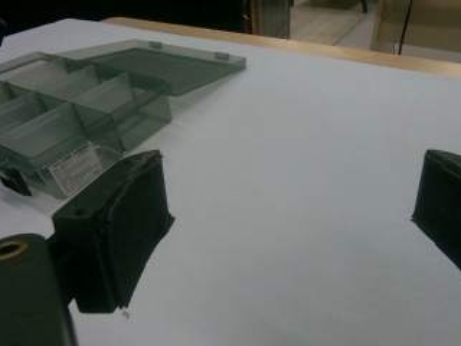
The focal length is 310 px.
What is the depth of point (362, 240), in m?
0.194
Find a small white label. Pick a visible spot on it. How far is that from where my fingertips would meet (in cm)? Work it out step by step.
Where the fingertips would meet: at (293, 191), depth ~ 11.2 cm
Small white label: at (77, 169), depth ~ 23.0 cm
Ahead = object depth - fingertip depth = 23.0 - 11.2 = 11.8 cm
Right of the fingertips ~ -15.1 cm
Down from the fingertips ~ -0.9 cm
Distance = sqrt(ahead**2 + right**2 + down**2) = sqrt(11.8**2 + (-15.1)**2 + (-0.9)**2) = 19.2 cm
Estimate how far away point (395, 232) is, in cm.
19.8
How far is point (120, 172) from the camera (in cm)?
8.4
